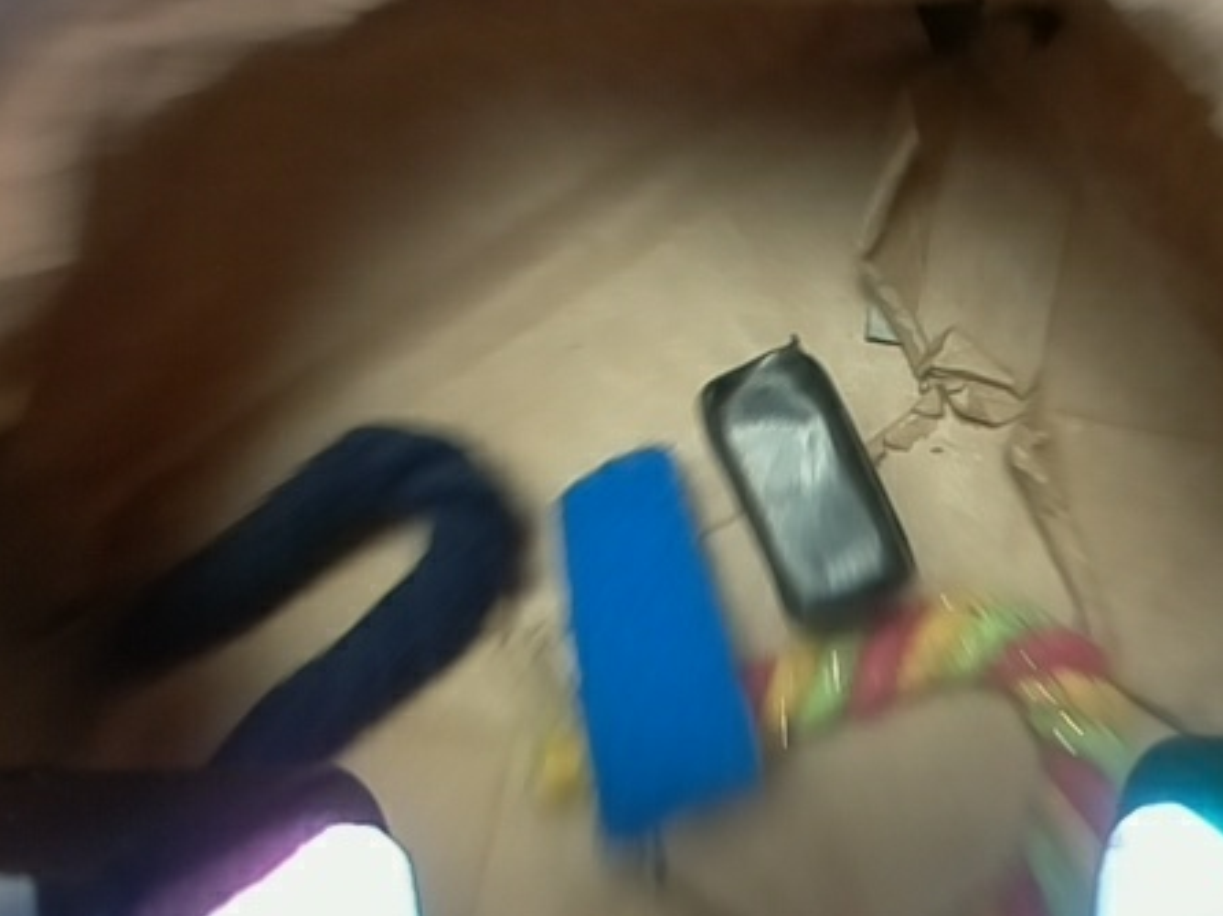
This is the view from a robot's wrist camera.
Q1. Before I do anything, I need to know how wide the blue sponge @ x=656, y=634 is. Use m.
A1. 0.028m.

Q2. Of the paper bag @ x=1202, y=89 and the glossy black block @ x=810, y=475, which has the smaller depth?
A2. The paper bag.

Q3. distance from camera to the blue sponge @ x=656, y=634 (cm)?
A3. 16.1cm.

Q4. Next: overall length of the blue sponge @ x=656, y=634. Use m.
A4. 0.067m.

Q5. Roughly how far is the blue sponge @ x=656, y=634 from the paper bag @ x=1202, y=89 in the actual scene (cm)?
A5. 11.4cm.

